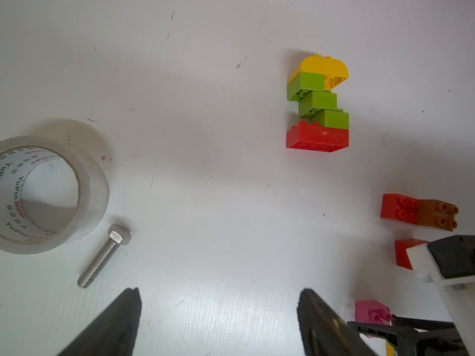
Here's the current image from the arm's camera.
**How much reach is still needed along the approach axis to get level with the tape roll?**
approximately 0.125 m

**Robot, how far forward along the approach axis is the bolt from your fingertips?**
approximately 0.094 m

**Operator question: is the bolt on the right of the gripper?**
no

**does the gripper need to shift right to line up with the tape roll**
no

